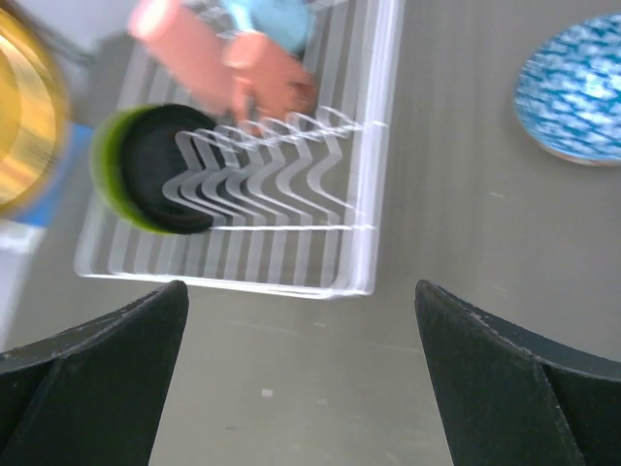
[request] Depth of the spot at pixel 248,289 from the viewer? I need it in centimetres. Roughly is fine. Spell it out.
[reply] Forty-three centimetres.
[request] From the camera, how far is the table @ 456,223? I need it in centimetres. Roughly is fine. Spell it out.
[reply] Thirty-five centimetres.
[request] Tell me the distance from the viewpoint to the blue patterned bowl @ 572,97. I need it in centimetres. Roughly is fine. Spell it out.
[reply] Thirty-two centimetres.
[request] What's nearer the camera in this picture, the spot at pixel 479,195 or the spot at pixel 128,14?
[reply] The spot at pixel 479,195.
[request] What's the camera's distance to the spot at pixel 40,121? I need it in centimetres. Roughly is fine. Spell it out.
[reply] Twenty-two centimetres.
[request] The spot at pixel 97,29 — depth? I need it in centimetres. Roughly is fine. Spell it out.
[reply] Seventy-five centimetres.
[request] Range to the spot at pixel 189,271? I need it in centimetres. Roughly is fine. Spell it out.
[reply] Forty-eight centimetres.
